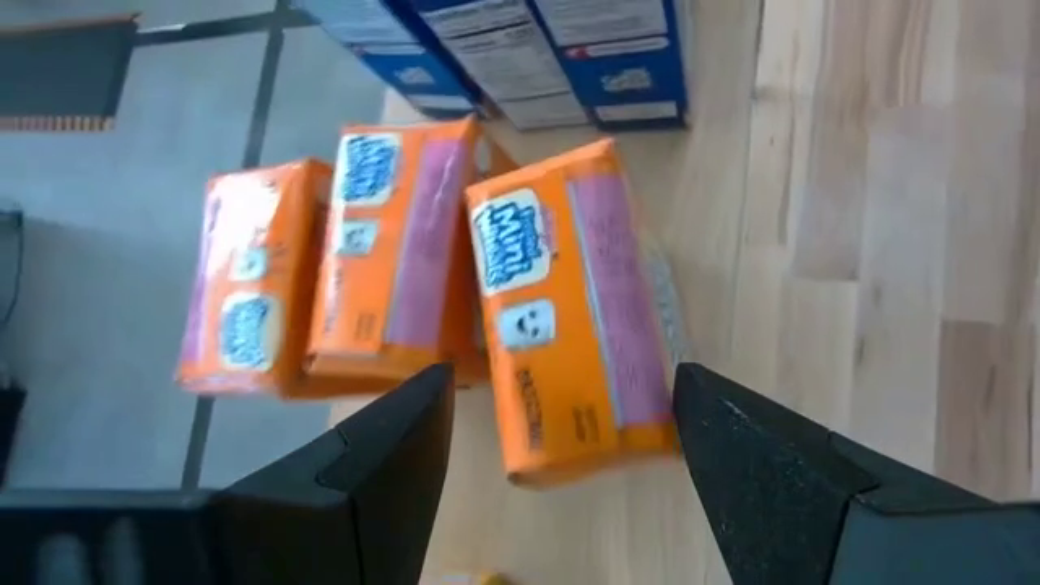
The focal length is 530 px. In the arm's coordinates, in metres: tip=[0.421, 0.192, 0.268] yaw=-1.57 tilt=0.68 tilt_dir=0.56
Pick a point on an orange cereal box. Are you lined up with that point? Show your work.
Orange cereal box: pixel (244, 346)
Spot straight below the gripper: (574, 388)
Error right in the picture: about -0.098 m
Error up in the picture: about 0.014 m
Picture right, in the arm's axes = (cos(yaw), sin(yaw)) = (cos(-1.57), sin(-1.57)) = (0.001, -1.000)
Picture up, in the arm's axes = (-sin(yaw), cos(yaw)) = (1.000, 0.001)
Move = error right * picture right + error up * picture up = -0.098 * (0.001, -1.000) + 0.014 * (1.000, 0.001) = (0.014, 0.098) m
Goal = tip + move = (0.421, 0.192) + (0.014, 0.098) = (0.435, 0.290) m
Length of the move = sqrt(0.014^2 + 0.098^2) = 0.099 m
Lined up (within 0.02 m)? 0.099 >= 0.02, so no
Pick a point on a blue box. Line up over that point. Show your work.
Blue box: pixel (369, 25)
Spot straight below the gripper: (574, 388)
Error right in the picture: about -0.086 m
Error up in the picture: about 0.138 m
Picture right, in the arm's axes = (cos(yaw), sin(yaw)) = (cos(-1.57), sin(-1.57)) = (0.001, -1.000)
Picture up, in the arm's axes = (-sin(yaw), cos(yaw)) = (1.000, 0.001)
Move = error right * picture right + error up * picture up = -0.086 * (0.001, -1.000) + 0.138 * (1.000, 0.001) = (0.138, 0.086) m
Goal = tip + move = (0.421, 0.192) + (0.138, 0.086) = (0.559, 0.278) m
Length of the move = sqrt(0.138^2 + 0.086^2) = 0.163 m
Lined up before moving (within 0.02 m)? 0.163 >= 0.02, so no
